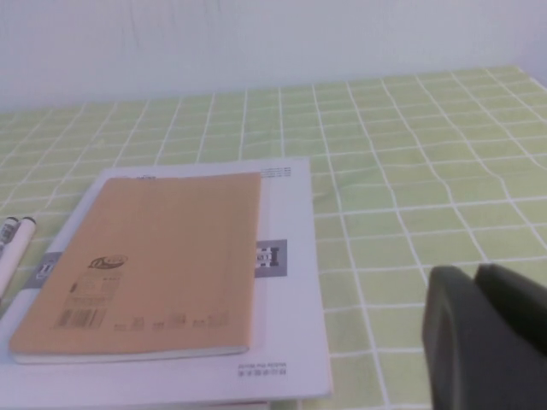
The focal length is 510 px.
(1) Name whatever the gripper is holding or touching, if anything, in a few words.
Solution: Nothing that can be seen
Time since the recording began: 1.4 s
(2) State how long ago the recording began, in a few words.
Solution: 1.4 s
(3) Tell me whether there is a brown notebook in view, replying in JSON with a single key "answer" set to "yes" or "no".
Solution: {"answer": "yes"}
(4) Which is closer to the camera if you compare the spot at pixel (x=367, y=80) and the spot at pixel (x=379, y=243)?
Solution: spot at pixel (x=379, y=243)
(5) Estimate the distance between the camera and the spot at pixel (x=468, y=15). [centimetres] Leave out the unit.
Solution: 69.6
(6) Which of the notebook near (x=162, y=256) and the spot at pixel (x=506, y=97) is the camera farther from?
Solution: spot at pixel (x=506, y=97)
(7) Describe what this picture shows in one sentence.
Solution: A brown notebook lies on a larger pale book or pad on a green surface with a grid of light lines, with pen-like objects at the left edge and a dark, blurry shape at the lower right.
